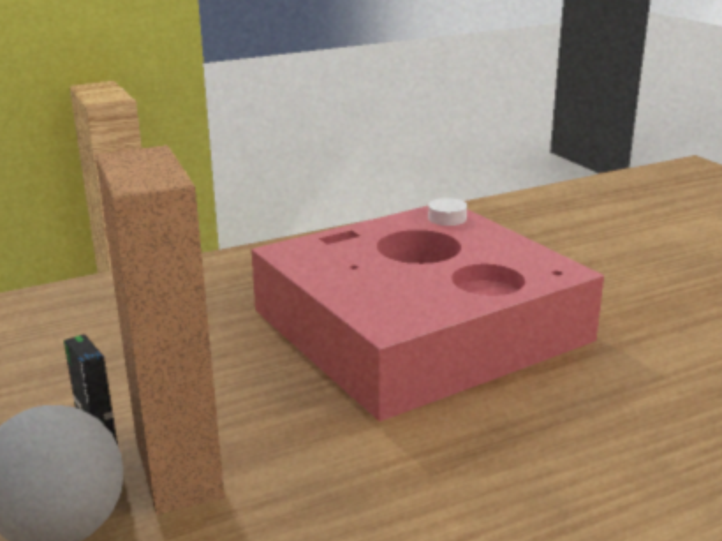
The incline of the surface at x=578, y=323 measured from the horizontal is 90 degrees.
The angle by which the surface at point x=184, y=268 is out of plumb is 0 degrees.
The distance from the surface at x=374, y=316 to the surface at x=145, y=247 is 153 millimetres.
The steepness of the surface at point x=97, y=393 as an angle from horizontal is 89 degrees.
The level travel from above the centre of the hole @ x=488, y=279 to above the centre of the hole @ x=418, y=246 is 57 millimetres.
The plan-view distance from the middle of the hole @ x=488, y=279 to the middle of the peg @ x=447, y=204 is 90 millimetres.
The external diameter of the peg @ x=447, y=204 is 24 millimetres.
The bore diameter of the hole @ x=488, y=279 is 40 millimetres.
